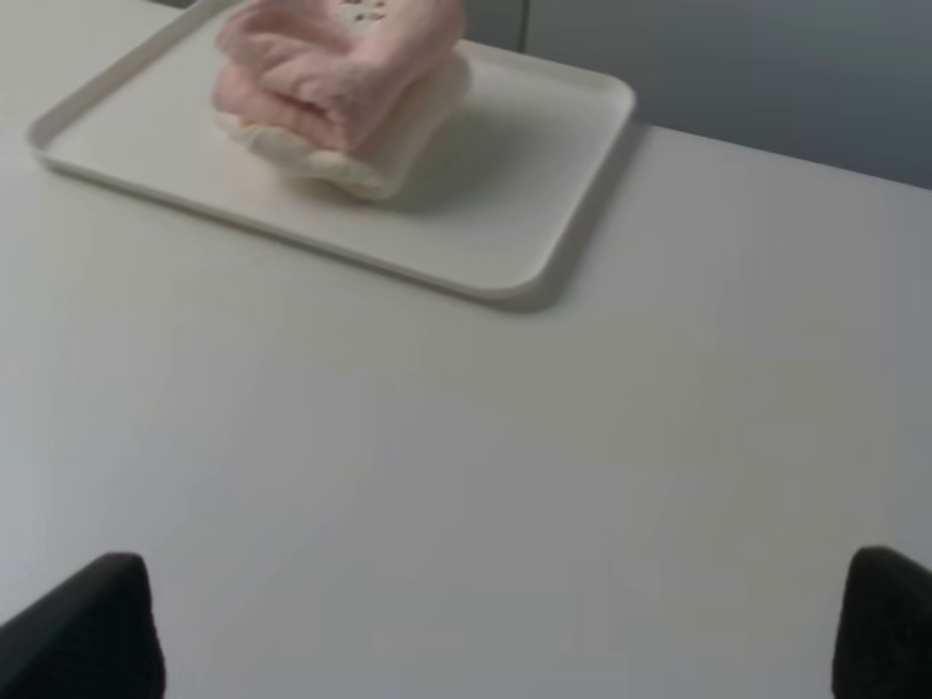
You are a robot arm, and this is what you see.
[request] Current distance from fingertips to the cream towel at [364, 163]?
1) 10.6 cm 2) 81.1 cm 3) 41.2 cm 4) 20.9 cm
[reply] 3
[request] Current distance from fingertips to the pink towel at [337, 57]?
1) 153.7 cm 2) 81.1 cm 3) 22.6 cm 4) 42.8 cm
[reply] 4
